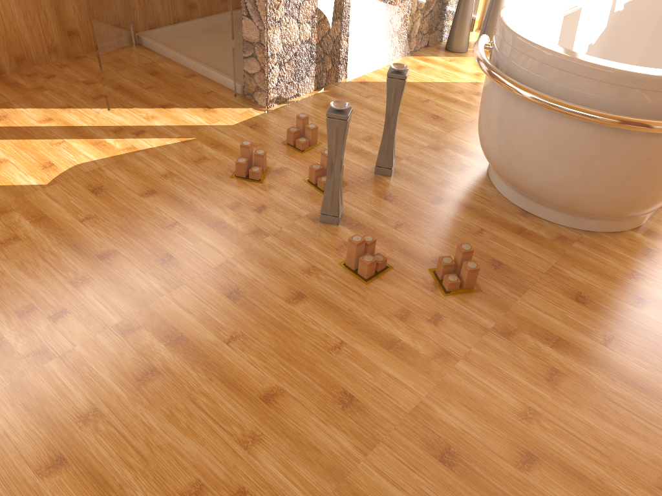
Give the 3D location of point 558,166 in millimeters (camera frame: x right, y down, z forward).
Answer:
(810, -291, 2037)

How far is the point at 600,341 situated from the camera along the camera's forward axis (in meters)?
1.82

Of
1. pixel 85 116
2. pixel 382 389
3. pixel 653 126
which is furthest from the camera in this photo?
pixel 85 116

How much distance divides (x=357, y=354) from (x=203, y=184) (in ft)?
3.50

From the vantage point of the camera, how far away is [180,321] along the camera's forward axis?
177 cm

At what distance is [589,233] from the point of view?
2272 millimetres

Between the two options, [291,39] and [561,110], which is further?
[291,39]

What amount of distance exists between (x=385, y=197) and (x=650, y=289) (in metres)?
1.03

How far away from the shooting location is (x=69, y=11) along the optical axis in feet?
10.4

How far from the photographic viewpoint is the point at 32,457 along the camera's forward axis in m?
1.40

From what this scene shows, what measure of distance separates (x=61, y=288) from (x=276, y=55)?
153 centimetres

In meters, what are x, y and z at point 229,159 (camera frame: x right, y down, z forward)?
(-0.45, -0.39, 2.54)

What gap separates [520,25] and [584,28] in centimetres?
96

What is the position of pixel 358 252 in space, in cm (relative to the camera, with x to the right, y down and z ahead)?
(9, 1, 196)

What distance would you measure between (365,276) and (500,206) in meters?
0.76

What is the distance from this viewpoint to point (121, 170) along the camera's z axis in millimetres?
2412

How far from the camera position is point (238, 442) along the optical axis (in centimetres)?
146

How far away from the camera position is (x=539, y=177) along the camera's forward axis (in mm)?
2115

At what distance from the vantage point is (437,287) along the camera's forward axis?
1971mm

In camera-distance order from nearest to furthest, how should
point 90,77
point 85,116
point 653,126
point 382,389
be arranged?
point 382,389
point 653,126
point 85,116
point 90,77

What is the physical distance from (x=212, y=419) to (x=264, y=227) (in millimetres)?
851

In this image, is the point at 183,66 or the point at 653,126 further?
the point at 183,66

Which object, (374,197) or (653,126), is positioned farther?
(374,197)
